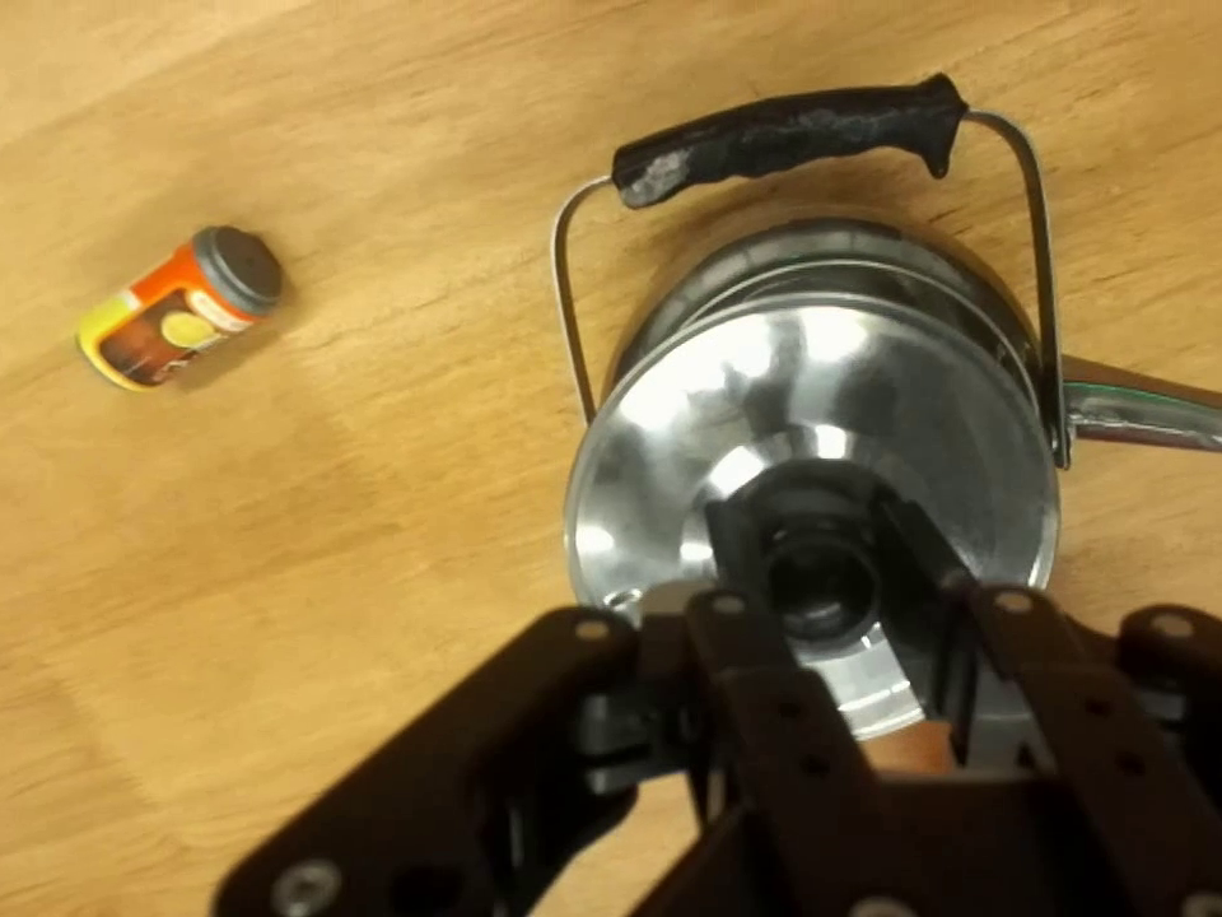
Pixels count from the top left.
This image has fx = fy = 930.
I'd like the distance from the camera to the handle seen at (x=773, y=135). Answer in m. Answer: 0.199 meters.
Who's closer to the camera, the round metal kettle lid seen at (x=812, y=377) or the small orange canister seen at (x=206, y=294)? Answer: The round metal kettle lid.
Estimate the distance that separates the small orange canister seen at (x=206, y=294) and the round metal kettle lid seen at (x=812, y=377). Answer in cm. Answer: 18.1 centimeters.
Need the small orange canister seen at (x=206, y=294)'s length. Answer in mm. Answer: 59 millimeters.
